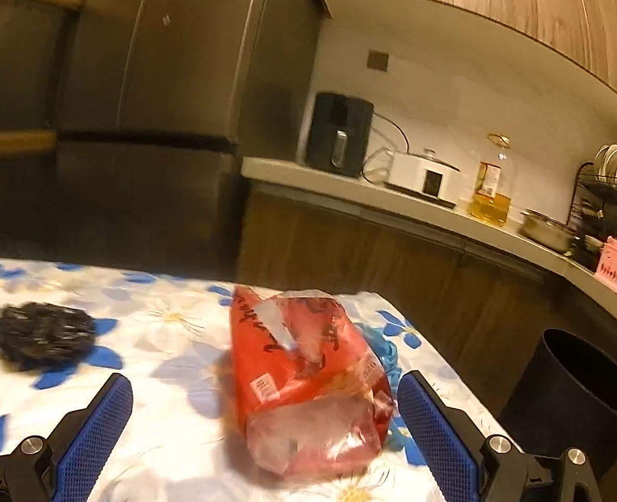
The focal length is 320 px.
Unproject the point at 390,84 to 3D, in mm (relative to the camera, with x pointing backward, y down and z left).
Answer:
(-1226, -712, -366)

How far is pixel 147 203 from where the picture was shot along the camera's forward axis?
80.9cm

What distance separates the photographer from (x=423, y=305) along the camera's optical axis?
85.6 centimetres

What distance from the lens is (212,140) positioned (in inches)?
29.45

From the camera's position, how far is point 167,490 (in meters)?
0.133

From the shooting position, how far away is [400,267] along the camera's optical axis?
0.848 meters

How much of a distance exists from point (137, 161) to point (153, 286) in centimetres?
58.5

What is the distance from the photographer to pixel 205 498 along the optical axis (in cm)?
13.6

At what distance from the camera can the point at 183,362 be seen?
0.808 feet

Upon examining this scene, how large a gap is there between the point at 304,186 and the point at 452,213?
39.4 cm

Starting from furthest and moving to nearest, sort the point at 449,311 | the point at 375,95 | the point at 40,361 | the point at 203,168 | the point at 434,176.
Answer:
1. the point at 375,95
2. the point at 434,176
3. the point at 449,311
4. the point at 203,168
5. the point at 40,361

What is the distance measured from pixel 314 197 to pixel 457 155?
2.530ft

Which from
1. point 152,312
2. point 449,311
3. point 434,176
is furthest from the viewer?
point 434,176

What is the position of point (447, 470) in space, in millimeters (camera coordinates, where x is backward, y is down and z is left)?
(-67, 57, -41)

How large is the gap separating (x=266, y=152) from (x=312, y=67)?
1.860ft

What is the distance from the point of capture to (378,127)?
1.267 m

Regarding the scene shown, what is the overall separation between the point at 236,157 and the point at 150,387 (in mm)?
699

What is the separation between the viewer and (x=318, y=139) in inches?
43.00

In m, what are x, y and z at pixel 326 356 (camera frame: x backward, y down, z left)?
(-0.184, 0.062, -0.012)

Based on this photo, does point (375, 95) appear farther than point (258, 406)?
Yes

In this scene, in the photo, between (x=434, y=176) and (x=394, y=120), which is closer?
(x=434, y=176)

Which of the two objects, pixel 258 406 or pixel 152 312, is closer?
pixel 258 406

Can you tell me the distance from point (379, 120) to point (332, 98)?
0.282 metres
